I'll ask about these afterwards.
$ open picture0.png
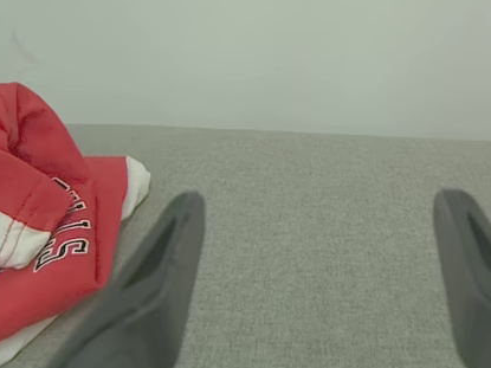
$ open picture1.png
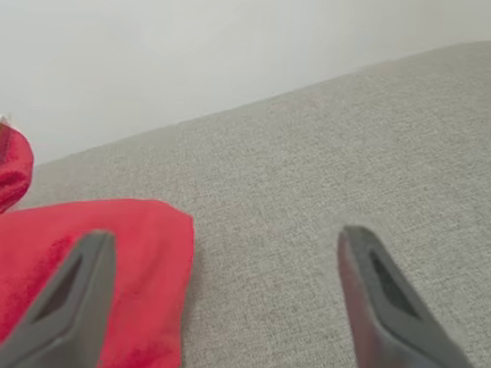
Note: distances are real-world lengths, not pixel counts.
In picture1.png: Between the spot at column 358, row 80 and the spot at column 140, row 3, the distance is 24 cm.
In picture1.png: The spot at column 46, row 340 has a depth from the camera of 8 cm.
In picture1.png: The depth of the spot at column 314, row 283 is 24 cm.
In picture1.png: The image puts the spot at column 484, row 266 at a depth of 23 cm.
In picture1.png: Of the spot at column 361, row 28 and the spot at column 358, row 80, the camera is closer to the spot at column 358, row 80.
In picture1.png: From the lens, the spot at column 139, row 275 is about 22 cm away.
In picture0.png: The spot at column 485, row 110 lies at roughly 62 cm from the camera.
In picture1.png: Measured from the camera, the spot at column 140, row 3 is 57 cm away.
